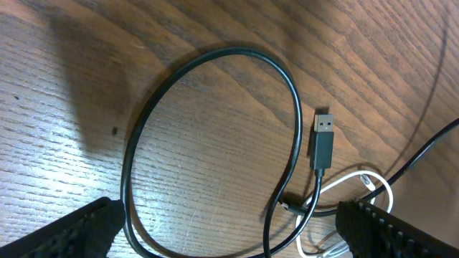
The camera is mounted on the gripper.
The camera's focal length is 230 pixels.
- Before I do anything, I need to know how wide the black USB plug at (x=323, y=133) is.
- 1.6 centimeters
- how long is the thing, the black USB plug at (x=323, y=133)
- 4.6 centimeters
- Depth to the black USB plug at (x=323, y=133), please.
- 16.4 centimeters
